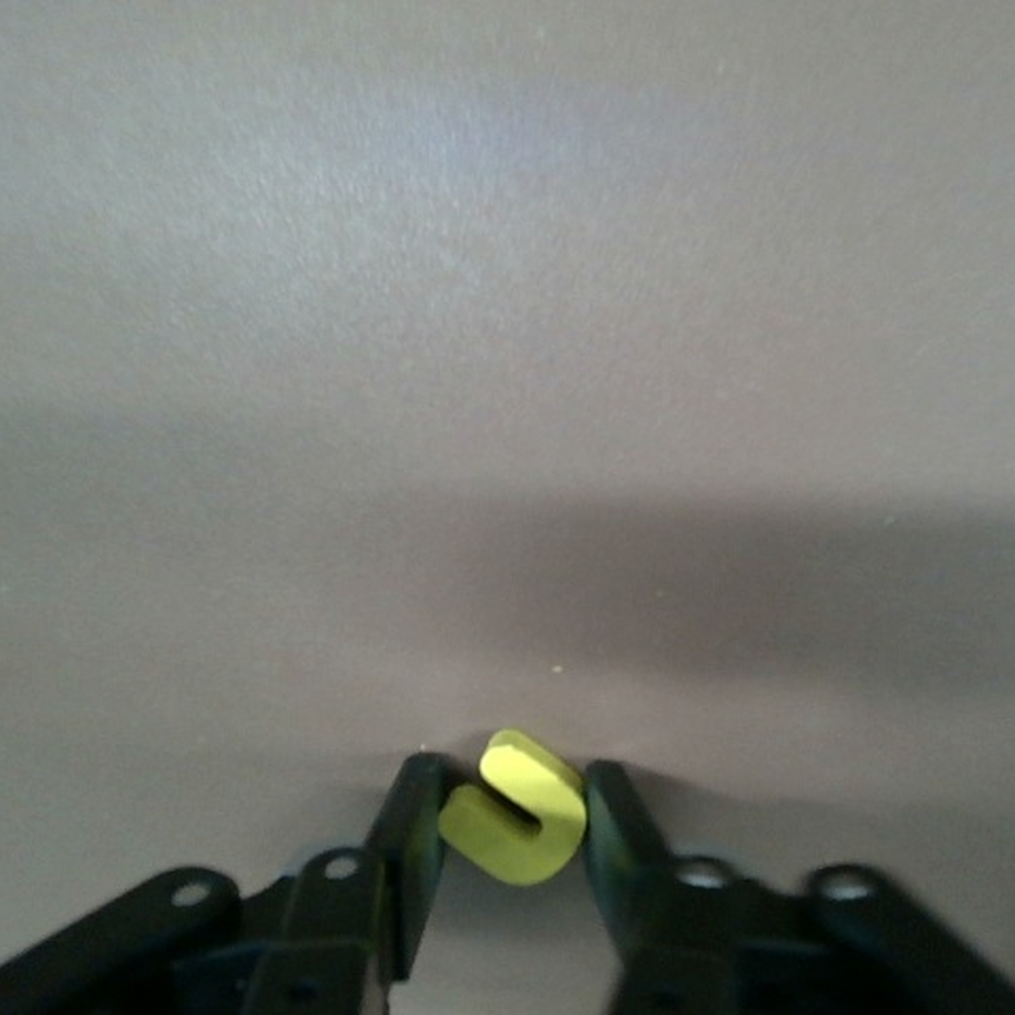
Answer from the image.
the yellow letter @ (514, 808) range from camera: 0.157 meters
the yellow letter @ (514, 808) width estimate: 0.023 meters
